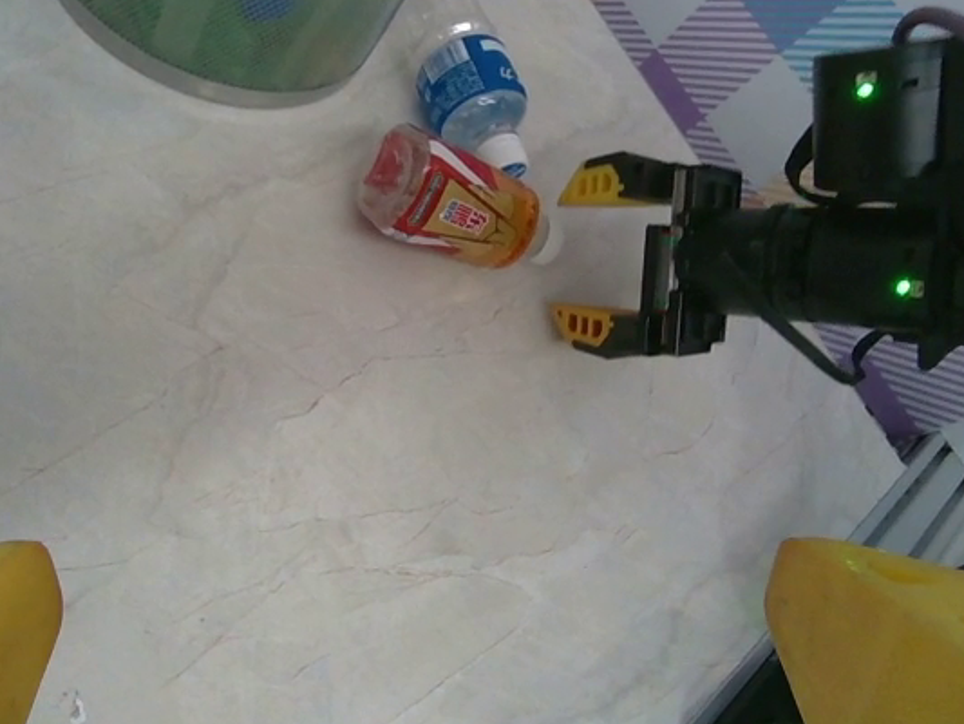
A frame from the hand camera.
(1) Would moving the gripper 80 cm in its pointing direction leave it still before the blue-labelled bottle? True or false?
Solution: false
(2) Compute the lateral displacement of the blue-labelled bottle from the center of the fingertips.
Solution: right by 4.1 cm
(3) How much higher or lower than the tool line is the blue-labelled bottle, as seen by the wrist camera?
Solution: up by 0.5 cm
